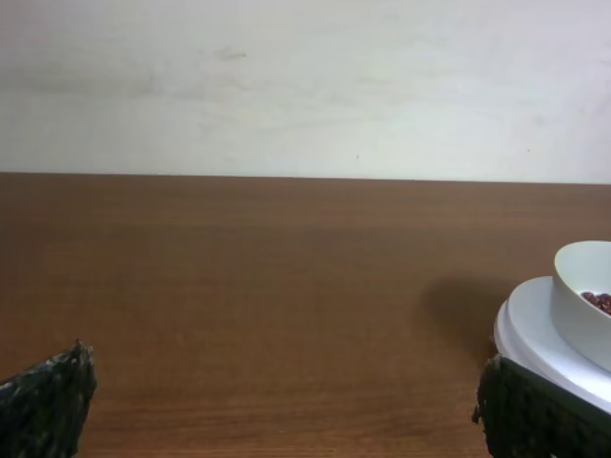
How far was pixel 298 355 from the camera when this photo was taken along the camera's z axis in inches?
12.74

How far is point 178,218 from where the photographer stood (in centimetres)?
49.9

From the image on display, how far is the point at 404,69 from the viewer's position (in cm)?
56.6

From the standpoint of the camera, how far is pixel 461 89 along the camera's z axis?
0.586 metres

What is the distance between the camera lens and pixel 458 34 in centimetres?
55.0

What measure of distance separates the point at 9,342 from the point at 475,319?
0.389 metres

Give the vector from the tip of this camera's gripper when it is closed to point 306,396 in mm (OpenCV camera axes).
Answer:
(4, 84, 196)

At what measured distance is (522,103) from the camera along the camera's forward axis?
1.977 feet

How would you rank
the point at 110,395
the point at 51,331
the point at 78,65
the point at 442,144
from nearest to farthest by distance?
the point at 110,395
the point at 51,331
the point at 78,65
the point at 442,144

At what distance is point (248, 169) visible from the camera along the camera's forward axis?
0.620 m

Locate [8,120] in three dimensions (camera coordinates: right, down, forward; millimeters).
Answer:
(-411, -151, 555)

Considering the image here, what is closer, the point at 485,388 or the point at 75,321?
the point at 485,388

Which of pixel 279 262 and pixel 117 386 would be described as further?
pixel 279 262

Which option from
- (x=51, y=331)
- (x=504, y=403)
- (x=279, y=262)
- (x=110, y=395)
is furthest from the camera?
(x=279, y=262)

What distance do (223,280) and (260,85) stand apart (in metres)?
0.295

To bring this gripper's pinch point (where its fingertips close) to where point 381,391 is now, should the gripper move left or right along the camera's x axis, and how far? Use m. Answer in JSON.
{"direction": "right", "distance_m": 0.059}

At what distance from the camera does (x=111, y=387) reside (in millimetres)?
286

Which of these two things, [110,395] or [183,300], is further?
[183,300]

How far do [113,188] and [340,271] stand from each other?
341 mm

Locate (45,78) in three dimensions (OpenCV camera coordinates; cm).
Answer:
(-34.5, -20.0, 53.4)

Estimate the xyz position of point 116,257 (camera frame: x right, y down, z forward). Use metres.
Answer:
(-0.196, 0.030, 0.422)

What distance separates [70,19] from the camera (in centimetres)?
50.3

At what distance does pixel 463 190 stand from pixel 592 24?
26.8 cm

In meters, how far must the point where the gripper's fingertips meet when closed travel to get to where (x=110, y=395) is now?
0.242

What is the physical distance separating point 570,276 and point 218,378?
28.6cm

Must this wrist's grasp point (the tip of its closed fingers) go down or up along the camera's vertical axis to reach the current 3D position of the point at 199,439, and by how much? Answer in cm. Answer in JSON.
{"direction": "down", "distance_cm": 10.0}

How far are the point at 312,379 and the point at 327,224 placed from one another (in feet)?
0.776
